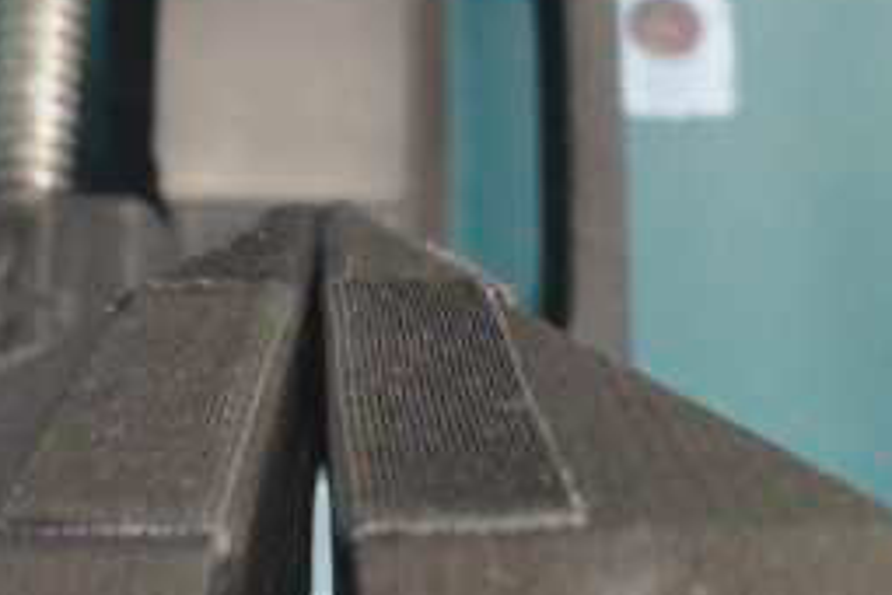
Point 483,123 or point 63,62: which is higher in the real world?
point 63,62
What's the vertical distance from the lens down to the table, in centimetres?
29.4
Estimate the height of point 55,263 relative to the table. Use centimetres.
5.1
